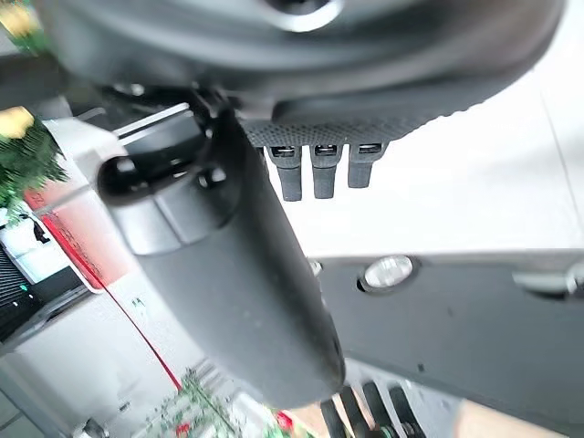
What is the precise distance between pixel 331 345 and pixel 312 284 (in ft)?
0.10

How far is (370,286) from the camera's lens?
0.85m

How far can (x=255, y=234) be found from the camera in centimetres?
6.6

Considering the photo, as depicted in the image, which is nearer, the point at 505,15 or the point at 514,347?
the point at 505,15

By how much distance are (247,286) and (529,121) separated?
0.67m

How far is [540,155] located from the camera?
1.724 ft

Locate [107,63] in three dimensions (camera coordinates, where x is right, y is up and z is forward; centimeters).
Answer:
(-3.5, 3.1, 5.2)

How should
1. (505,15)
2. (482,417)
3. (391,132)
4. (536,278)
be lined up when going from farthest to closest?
(536,278)
(482,417)
(391,132)
(505,15)

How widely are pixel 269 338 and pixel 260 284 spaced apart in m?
0.02

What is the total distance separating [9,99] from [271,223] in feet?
0.64

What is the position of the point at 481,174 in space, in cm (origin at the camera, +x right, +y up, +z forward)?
(42.6, 11.7, 61.2)

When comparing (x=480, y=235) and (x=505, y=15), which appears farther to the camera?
(x=480, y=235)

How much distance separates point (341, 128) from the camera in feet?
0.25

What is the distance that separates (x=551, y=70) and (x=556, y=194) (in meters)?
0.24

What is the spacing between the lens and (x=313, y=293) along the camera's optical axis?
0.09 metres

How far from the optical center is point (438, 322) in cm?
60.2

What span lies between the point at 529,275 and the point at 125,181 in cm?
76.7

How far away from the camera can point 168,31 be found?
4.6 centimetres

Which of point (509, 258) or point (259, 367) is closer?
point (259, 367)

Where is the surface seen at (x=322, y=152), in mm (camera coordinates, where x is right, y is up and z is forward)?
(17, 40, 146)

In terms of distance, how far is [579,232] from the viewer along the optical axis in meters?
0.55

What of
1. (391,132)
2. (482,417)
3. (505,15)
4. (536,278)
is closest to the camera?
(505,15)

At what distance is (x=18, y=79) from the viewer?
154mm
